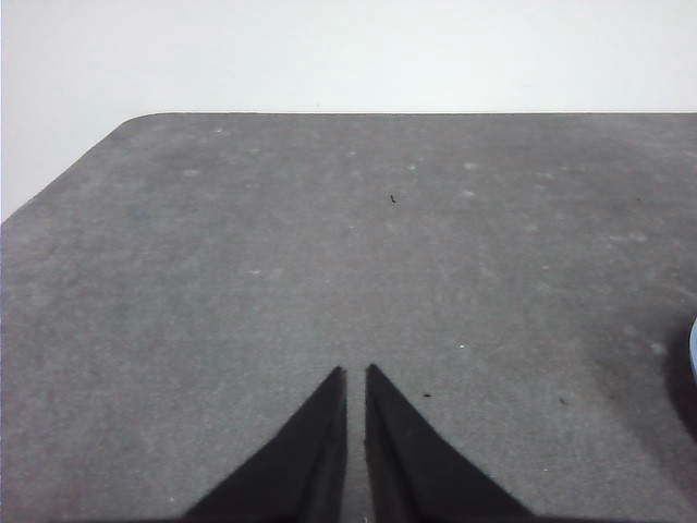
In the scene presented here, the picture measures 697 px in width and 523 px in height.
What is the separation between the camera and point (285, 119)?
27.07 inches

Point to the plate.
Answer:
[693, 351]

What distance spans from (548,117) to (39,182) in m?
0.740

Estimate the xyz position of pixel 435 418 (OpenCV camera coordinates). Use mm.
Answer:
(41, 82, 258)

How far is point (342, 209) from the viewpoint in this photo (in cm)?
46.0

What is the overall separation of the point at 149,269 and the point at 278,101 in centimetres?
39.7

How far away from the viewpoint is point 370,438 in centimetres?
10.7

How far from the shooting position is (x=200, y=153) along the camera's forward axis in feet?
1.894

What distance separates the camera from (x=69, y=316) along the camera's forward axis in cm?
32.6

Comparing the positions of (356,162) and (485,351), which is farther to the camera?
(356,162)

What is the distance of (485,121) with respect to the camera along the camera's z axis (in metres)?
0.683

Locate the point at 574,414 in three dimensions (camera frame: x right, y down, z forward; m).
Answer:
(0.114, 0.080, 0.260)

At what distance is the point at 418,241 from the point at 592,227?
157mm

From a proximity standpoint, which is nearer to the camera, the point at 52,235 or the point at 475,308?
the point at 475,308

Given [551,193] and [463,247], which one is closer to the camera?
[463,247]

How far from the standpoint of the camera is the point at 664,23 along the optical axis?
2.160 ft

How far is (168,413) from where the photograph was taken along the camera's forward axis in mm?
259

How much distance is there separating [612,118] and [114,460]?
72.4cm
